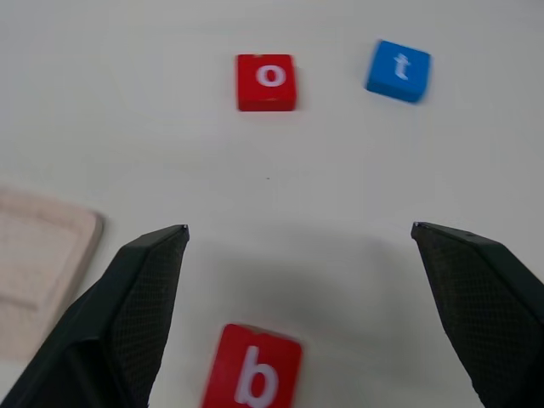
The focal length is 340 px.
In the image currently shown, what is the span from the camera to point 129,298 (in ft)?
0.209

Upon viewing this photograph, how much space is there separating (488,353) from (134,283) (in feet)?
0.243

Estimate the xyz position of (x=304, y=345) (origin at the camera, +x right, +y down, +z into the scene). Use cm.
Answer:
(1.5, 5.9, 13.8)

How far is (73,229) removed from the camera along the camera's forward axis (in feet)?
0.495

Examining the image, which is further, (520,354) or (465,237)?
(465,237)

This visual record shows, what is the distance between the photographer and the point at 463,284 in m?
0.078

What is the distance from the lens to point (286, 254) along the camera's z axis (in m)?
0.154

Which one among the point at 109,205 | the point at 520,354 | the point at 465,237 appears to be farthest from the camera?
the point at 109,205

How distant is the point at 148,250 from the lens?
76mm

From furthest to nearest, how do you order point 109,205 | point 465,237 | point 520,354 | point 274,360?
point 109,205, point 274,360, point 465,237, point 520,354

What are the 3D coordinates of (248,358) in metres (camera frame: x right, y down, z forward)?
(-0.007, 0.055, 0.119)

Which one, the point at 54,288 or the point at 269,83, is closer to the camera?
the point at 54,288

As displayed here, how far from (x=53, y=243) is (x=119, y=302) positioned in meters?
0.110

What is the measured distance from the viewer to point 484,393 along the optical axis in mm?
70

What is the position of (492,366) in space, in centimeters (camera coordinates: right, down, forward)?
(4.6, 3.4, 6.8)

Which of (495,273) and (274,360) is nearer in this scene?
(495,273)

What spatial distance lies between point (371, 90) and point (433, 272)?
13.7 cm

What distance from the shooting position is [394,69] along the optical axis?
194mm

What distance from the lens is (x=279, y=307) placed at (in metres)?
0.143

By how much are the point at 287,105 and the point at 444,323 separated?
5.31 inches

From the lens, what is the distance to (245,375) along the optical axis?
117 millimetres

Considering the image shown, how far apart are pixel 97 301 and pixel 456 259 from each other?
81 mm
